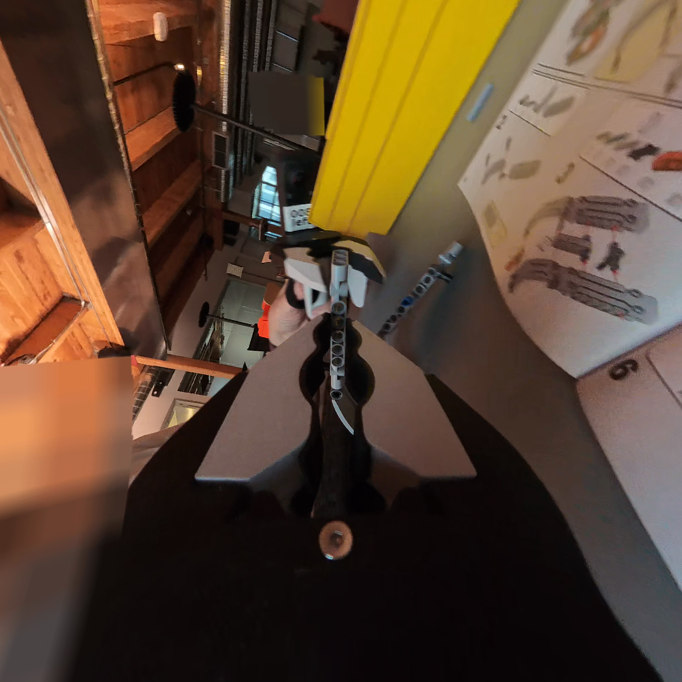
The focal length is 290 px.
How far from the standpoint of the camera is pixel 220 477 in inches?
2.53

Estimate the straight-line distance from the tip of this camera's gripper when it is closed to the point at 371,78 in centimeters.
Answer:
21.2

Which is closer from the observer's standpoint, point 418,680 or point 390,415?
point 418,680

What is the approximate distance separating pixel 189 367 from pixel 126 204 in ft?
9.162

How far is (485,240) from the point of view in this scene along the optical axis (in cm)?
15.9

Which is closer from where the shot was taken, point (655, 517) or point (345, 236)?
point (655, 517)

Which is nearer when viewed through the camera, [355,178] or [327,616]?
[327,616]

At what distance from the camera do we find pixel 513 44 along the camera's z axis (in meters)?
0.194

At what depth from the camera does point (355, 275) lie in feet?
0.923

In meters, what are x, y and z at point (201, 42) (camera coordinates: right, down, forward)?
(-2.270, -4.855, 4.658)

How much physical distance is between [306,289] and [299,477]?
207mm

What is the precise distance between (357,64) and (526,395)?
0.873 ft

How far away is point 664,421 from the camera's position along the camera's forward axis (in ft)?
0.239

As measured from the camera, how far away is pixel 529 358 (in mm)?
124

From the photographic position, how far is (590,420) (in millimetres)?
89

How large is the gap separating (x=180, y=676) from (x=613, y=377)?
12.0 cm

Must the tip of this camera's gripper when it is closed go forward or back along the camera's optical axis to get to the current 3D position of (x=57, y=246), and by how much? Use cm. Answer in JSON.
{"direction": "forward", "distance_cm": 287.4}

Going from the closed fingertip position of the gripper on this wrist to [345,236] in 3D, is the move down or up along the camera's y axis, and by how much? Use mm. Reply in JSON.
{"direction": "up", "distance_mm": 106}

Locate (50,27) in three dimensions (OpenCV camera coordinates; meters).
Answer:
(-1.907, -2.058, 1.879)

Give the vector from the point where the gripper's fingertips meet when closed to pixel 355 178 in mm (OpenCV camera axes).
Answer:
(17, -155, 144)

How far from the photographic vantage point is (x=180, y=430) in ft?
0.247

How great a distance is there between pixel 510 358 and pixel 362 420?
93 mm

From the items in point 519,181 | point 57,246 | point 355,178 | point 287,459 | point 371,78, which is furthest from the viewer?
point 57,246

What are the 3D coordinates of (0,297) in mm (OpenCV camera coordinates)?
(-3397, -437, 2852)

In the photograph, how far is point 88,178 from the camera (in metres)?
2.614

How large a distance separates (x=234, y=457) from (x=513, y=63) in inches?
11.05

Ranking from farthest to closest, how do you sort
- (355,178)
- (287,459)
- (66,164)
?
1. (66,164)
2. (355,178)
3. (287,459)
